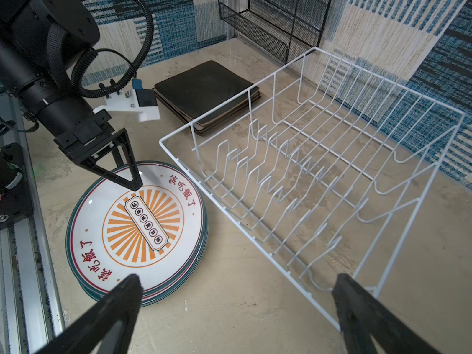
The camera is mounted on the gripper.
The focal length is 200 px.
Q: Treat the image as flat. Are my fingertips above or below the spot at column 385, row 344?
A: Above.
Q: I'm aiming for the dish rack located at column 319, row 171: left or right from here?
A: Right.
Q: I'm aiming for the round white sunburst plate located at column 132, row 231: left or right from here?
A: Left.
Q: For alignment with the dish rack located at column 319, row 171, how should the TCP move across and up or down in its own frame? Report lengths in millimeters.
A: Right 176 mm; down 97 mm.
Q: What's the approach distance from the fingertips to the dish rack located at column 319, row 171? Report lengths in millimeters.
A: 317 mm.
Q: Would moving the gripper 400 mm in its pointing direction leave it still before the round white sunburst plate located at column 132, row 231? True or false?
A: False.
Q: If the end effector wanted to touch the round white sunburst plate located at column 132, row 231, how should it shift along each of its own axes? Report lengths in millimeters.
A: Left 168 mm; down 134 mm; forward 189 mm.
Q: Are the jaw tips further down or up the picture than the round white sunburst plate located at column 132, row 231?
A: Down.
